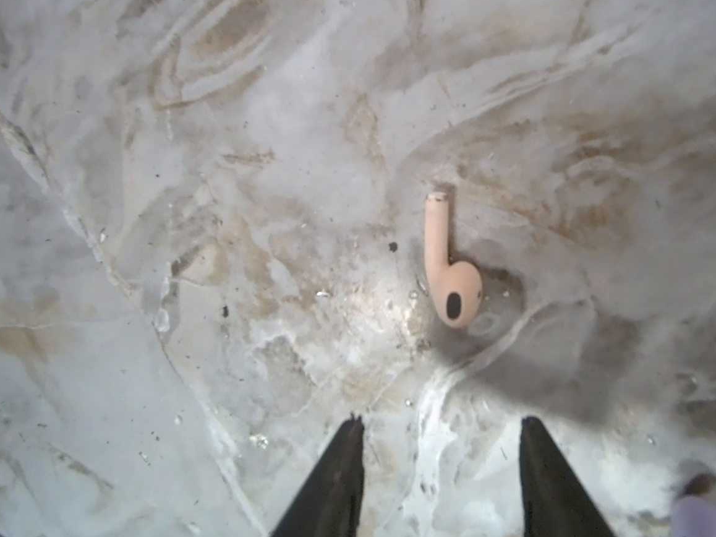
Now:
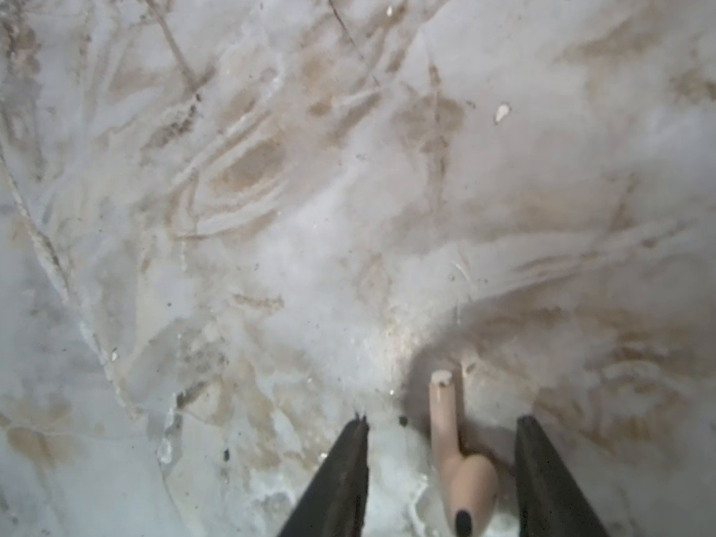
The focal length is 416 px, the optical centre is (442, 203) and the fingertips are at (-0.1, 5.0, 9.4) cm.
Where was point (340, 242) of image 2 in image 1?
[327, 88]
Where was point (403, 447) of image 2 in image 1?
[394, 271]
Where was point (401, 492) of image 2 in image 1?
[393, 313]
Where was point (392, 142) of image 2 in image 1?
out of view
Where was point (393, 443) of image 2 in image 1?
[385, 269]
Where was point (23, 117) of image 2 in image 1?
out of view
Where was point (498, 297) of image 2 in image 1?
[475, 118]
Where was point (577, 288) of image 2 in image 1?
[543, 100]
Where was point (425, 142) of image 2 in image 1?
out of view
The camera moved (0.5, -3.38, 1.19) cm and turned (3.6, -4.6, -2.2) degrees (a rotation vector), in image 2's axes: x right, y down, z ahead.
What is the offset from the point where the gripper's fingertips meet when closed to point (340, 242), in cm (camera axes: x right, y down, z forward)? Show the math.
Match in image 1: (327, 88)
Lens distortion: small
Corrected for the turn = (327, 88) rotated by (-3.6, 4.6, 2.2) degrees = (368, 114)
Shift in y = 114 - 242 = -128 px
Pixels from centre = 114 - 203 = -89 px
Depth = (focal length * move down - pixels from centre * move ahead) / shift = (416 * (-3.38) - (-89) * 1.19) / (-128) = (-1406.08 - (-105.91)) / (-128) = -1300.17 / (-128) = 10.2 cm
Right of the camera = (x - centre x) * depth / focal length = (340 - 442) * 10.2 / 416 = -2.5 cm
Down from the camera = (y - centre y) * depth / focal length = (242 - 203) * 10.2 / 416 = 1.0 cm
From the fingertips = (right, down, depth) - fingertips = (-2.5, 1.0, 10.2) - (-0.1, 5.0, 9.4) = (-2.4, -4.0, 0.8) cm
Between the fingers? no
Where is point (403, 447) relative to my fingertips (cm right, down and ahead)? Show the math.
Match in image 1: (394, 271)
Lens distortion: small
Corrected for the turn = (394, 271) rotated by (-3.6, 4.6, 2.2) degrees = (424, 296)
Shift in y = 296 - 447 = -151 px
Pixels from centre = 296 - 203 = 93 px
Depth = (focal length * move down - pixels from centre * move ahead) / shift = (416 * (-3.38) - 93 * 1.19) / (-151) = (-1406.08 - 110.67) / (-151) = -1516.75 / (-151) = 10.0 cm
Right of the camera ≈ -0.9 cm
Down from the camera ≈ 5.4 cm
From the fingertips = (right, down, depth) - fingertips = (-0.9, 5.4, 10.0) - (-0.1, 5.0, 9.4) = (-0.8, 0.4, 0.6) cm
Between the fingers? yes
